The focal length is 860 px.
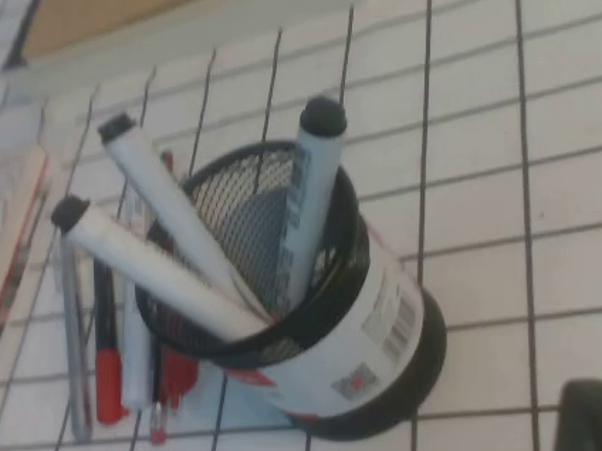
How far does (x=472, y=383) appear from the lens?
339 millimetres

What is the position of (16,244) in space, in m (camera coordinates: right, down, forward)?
(-0.176, 0.012, 0.531)

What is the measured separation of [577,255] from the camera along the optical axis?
0.35 metres

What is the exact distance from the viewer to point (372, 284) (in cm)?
29.7

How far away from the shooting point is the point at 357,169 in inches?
17.16

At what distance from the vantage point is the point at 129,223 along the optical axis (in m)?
0.50

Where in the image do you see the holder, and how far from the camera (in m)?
(321, 339), 0.285 m

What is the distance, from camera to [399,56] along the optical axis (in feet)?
1.53

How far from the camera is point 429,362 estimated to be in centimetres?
33.7

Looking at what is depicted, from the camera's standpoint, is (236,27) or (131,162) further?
(236,27)

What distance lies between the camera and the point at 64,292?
48.2 cm

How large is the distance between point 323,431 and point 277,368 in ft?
0.21

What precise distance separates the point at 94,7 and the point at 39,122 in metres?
0.09

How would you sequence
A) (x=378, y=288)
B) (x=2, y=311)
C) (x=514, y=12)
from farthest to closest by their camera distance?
1. (x=2, y=311)
2. (x=514, y=12)
3. (x=378, y=288)

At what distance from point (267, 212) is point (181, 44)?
0.784 ft

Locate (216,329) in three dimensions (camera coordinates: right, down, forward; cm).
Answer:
(-3.1, 3.8, 31.1)

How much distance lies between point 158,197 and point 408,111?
174 millimetres

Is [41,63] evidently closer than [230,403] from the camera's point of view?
No
